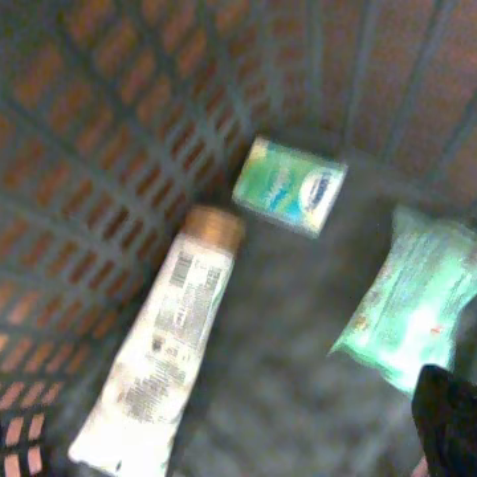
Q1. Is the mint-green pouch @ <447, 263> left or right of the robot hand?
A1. The mint-green pouch @ <447, 263>? right.

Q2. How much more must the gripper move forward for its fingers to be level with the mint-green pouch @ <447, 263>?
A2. The mint-green pouch @ <447, 263>: 18.0 cm.

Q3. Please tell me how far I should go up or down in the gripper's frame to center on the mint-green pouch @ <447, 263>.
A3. You'd move 6.8 cm down.

